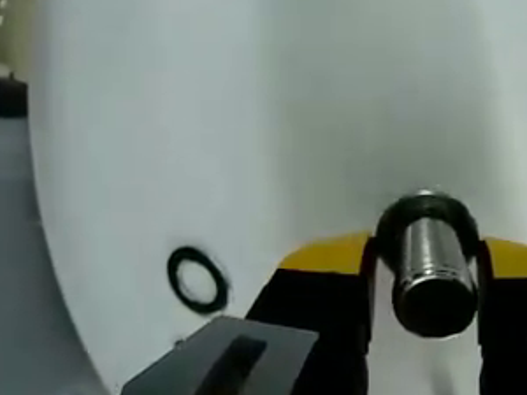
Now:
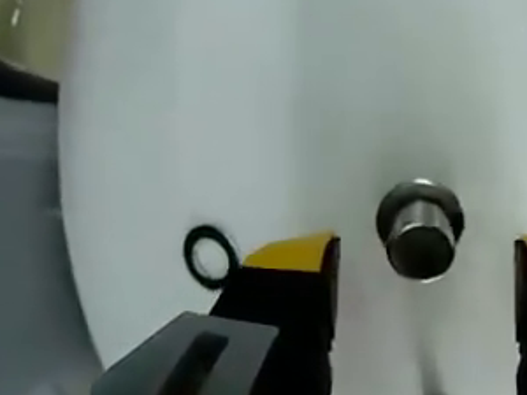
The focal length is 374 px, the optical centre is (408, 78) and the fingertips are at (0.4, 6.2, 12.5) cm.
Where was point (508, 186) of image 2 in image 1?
[505, 179]
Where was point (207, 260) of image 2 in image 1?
[193, 283]
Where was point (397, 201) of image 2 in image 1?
[402, 218]
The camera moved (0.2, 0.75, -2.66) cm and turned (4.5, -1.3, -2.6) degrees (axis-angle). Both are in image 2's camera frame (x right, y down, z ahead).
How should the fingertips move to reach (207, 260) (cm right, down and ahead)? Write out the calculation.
Match in image 1: (193, 283)
Lens distortion: too large to triangulate
Depth ≈ 15.5 cm
Right of the camera ≈ -10.3 cm
Down from the camera ≈ 9.3 cm
From the fingertips = (right, down, depth) - fingertips = (-10.3, 9.3, 15.5) - (0.4, 6.2, 12.5) = (-10.7, 3.1, 3.0) cm
Is that point where the fingertips would close? no
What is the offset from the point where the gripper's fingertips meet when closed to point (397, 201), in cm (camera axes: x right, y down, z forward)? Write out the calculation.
Match in image 1: (402, 218)
Lens distortion: small
Without the rotation = (402, 218) rotated by (-4.5, 1.3, 2.6) degrees = (403, 252)
Disparity in y = 252 - 201 = 51 px
Pixels from centre = 252 - 78 = 174 px
Depth = (focal length · move down - pixels from centre · move ahead) / disparity = (374 · 0.75 - 174 · (-2.66)) / 51 = (280.5 - (-462.84)) / 51 = 743.34 / 51 = 14.6 cm
Right of the camera ≈ -0.4 cm
Down from the camera ≈ 5.0 cm
From the fingertips = (right, down, depth) - fingertips = (-0.4, 5.0, 14.6) - (0.4, 6.2, 12.5) = (-0.8, -1.2, 2.1) cm
Is that point where the fingertips would close? no
